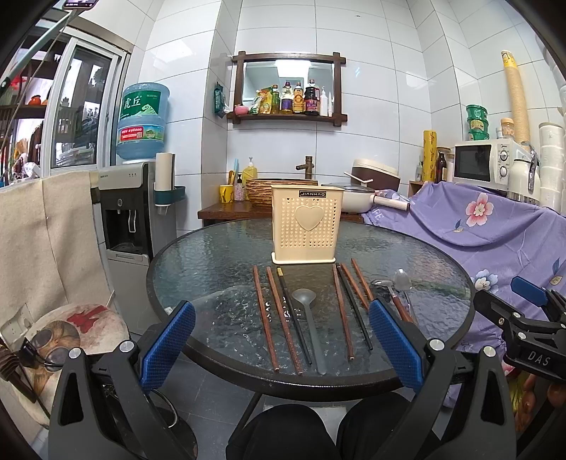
Which would the camera see as farther away: pixel [315, 338] or pixel [184, 329]?
My answer is pixel [315, 338].
What distance is pixel [271, 372] from the camera at?
Maybe 182 millimeters.
Say the depth of pixel [177, 328].
Around 88 millimeters.
